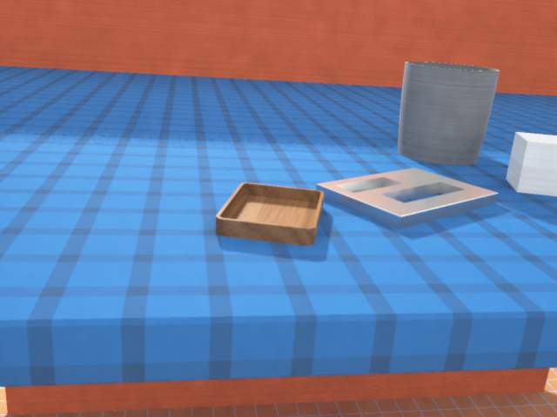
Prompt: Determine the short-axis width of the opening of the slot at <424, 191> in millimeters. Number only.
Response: 21

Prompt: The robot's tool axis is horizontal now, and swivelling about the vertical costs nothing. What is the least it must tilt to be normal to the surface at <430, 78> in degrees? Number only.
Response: 0

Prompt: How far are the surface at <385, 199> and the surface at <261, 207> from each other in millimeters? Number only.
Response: 81

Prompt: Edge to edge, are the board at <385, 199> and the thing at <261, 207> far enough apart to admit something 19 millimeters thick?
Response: no

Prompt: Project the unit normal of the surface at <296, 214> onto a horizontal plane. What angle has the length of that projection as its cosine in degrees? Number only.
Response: 90

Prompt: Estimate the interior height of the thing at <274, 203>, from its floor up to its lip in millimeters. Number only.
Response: 8

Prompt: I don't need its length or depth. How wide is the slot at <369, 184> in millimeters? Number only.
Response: 19

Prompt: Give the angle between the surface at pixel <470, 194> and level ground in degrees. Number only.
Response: 1

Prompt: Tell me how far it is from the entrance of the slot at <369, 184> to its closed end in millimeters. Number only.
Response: 7

